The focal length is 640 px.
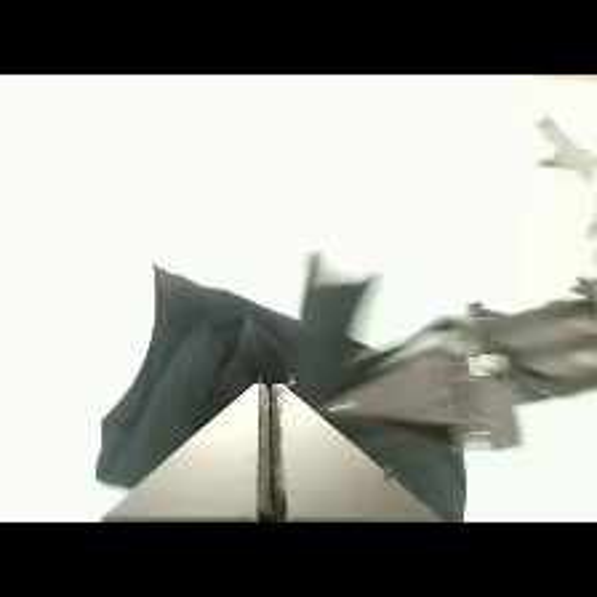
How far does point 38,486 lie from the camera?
0.424m

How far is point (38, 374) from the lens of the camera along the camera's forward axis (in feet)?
1.453

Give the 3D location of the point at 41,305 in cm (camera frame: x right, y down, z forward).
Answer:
(-16.8, -0.3, 45.5)

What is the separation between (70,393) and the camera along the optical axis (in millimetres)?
449

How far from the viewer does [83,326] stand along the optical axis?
1.524 ft

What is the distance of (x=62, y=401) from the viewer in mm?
445

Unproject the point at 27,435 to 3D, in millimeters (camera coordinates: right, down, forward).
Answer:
(-168, 85, 430)

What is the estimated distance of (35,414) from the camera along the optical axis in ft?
1.429

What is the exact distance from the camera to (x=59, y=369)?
450mm

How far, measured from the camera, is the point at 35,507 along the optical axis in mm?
420

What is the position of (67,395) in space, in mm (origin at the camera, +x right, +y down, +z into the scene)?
(-147, 61, 448)

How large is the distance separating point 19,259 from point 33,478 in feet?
0.499

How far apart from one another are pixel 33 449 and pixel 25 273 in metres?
0.123

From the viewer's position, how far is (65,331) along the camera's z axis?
45.8cm
